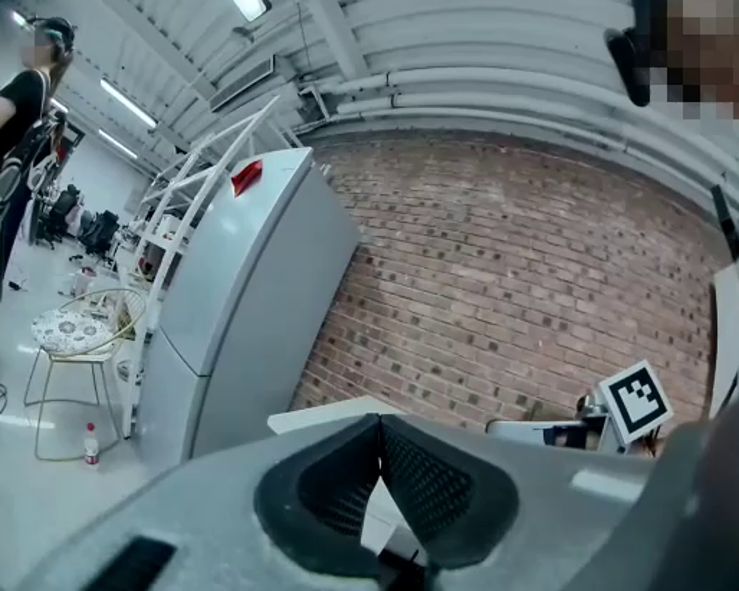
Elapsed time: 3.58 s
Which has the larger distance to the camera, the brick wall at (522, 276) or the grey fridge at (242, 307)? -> the brick wall
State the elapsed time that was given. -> The elapsed time is 3.58 s.
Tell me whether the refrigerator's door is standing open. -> No, it's closed.
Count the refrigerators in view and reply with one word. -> One
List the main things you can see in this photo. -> I can see a refrigerator, a brick wall, a chair with a patterned cushion, a bottle on the floor, a square black-and-white marker, white ceiling pipes and a black gripper.
